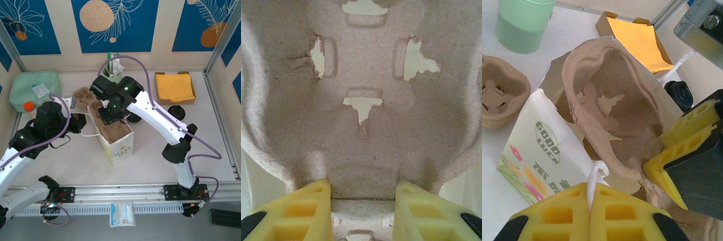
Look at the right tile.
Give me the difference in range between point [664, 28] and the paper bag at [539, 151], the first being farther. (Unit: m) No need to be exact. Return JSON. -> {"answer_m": 0.71}
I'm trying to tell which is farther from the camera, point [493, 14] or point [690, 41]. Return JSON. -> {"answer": "point [493, 14]"}
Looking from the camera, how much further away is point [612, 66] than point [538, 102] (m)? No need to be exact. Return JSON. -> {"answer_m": 0.05}
